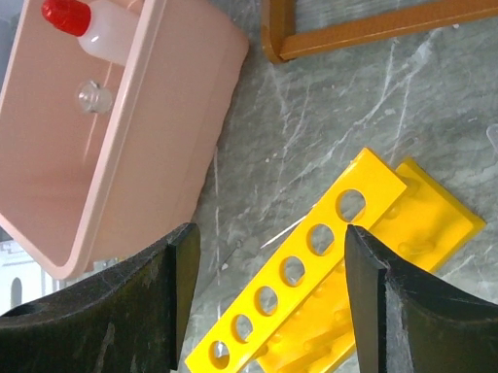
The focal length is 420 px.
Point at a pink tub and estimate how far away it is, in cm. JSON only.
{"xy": [103, 172], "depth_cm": 33.5}
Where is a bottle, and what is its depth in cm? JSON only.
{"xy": [100, 21], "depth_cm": 41.8}
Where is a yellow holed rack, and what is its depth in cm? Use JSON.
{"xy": [299, 344], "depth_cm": 37.3}
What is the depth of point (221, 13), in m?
0.388
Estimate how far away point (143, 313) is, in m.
0.092
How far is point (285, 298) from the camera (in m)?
0.296
